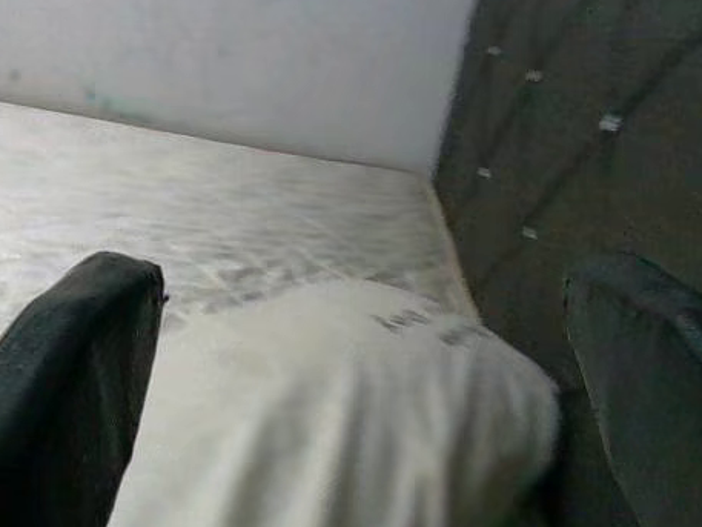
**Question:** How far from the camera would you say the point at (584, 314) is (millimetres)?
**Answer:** Depth: 100 millimetres.

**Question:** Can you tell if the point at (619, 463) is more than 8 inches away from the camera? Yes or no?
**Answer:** No.

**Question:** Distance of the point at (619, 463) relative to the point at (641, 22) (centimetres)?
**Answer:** ~58.6 centimetres

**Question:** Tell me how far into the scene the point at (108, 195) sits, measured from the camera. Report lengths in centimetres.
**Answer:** That's 102.6 centimetres.

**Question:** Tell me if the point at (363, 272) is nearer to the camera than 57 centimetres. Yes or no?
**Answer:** No.

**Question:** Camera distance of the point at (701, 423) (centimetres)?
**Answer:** The depth is 7.2 centimetres.

